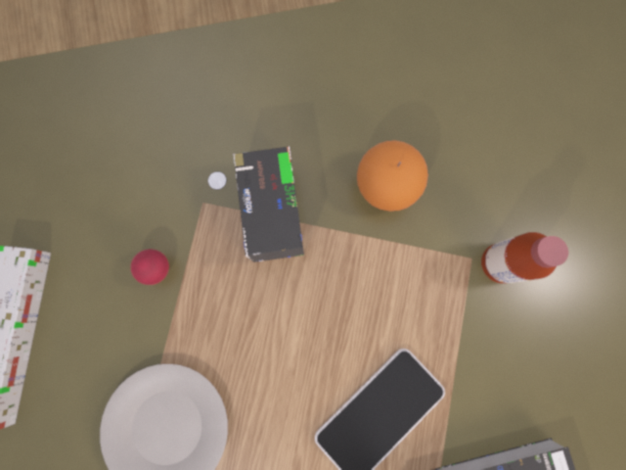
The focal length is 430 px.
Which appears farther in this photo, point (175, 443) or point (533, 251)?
point (175, 443)

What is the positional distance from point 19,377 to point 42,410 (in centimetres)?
4.7

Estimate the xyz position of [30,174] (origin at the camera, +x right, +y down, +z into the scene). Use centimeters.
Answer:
(-36.1, -7.7, 54.8)

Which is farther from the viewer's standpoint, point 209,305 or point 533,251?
point 209,305

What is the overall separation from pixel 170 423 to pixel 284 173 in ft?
1.034

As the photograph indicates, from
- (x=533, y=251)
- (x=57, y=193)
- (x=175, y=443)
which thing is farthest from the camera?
(x=57, y=193)

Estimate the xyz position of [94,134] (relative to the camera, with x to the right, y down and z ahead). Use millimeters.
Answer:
(-285, -131, 557)

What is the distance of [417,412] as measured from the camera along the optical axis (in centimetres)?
49.3

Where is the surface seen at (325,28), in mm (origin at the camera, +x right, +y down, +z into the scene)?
(17, -281, 584)

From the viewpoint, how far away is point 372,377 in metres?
0.500

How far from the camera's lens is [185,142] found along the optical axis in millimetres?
556

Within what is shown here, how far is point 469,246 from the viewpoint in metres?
0.534

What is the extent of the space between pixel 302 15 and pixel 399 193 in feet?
0.981

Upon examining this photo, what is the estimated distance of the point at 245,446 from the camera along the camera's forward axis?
49.4cm

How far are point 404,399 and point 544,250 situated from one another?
22.7 centimetres

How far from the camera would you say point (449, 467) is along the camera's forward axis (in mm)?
487

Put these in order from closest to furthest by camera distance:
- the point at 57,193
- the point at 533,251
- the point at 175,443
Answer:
the point at 533,251, the point at 175,443, the point at 57,193

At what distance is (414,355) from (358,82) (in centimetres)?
35.7

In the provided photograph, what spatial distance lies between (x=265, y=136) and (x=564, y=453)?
0.503 meters

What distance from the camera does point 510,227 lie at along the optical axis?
53.8 cm

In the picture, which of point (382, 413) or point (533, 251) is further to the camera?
point (382, 413)

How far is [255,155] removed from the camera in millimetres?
479

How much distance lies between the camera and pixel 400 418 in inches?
19.35
